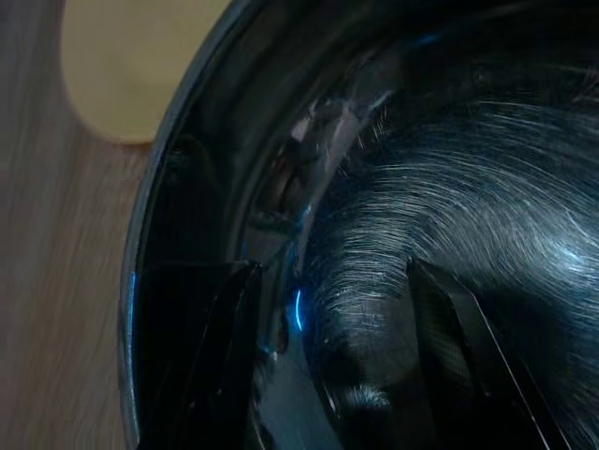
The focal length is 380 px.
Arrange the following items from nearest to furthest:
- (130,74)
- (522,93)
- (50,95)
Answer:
1. (522,93)
2. (130,74)
3. (50,95)

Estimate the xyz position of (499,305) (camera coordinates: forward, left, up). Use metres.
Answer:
(0.095, -0.050, -0.021)

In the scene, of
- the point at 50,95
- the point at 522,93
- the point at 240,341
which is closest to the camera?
the point at 240,341

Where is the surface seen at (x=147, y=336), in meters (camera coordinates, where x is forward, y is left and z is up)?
(0.093, 0.037, -0.028)

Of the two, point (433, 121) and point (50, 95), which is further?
point (50, 95)

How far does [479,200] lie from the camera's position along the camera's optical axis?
0.10 meters

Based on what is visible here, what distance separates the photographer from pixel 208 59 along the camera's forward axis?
94 millimetres

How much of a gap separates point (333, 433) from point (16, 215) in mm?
287

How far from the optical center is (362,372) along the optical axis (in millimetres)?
110

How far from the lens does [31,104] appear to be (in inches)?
11.82

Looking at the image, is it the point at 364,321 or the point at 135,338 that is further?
the point at 364,321

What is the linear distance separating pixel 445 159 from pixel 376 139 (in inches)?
0.81

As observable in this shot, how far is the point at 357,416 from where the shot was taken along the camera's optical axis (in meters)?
0.11

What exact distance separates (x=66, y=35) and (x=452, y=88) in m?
0.27

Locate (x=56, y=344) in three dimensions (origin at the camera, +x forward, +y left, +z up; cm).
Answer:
(23.0, 14.7, -7.4)

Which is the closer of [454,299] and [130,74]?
[454,299]

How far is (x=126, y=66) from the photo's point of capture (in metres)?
0.23

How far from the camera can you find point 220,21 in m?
0.09

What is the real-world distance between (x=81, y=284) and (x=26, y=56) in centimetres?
22.0

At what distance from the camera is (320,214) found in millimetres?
119

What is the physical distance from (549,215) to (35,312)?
0.29 m

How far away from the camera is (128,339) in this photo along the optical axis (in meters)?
0.09

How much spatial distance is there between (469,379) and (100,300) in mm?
209
